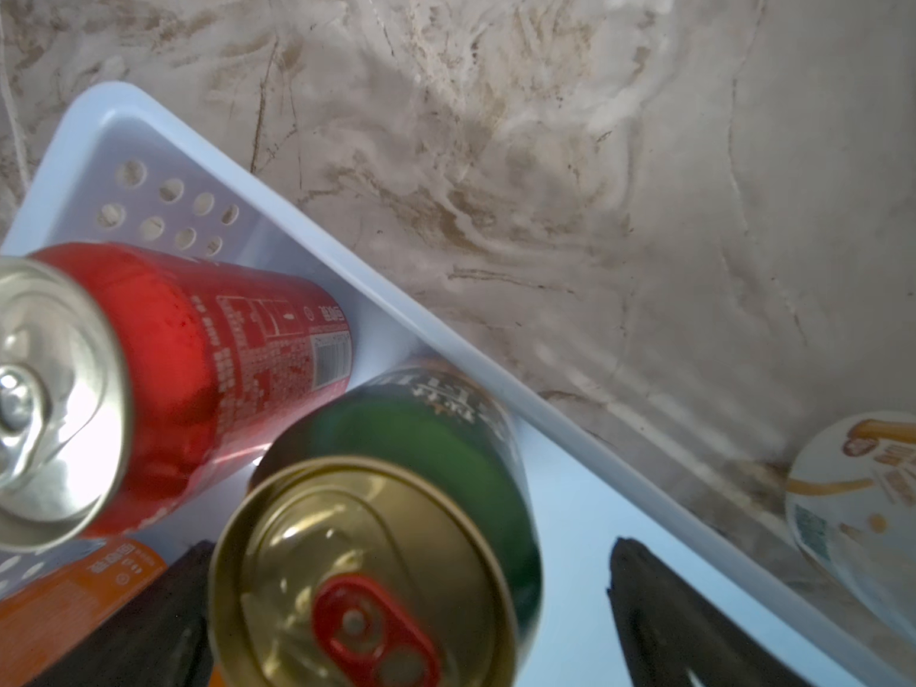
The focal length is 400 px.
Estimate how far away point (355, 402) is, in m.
0.082
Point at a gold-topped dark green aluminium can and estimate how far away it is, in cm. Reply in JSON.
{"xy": [375, 585], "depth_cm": 6.6}
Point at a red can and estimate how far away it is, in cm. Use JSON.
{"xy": [110, 371], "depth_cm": 7.6}
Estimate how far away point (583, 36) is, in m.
0.164
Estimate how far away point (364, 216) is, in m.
0.184
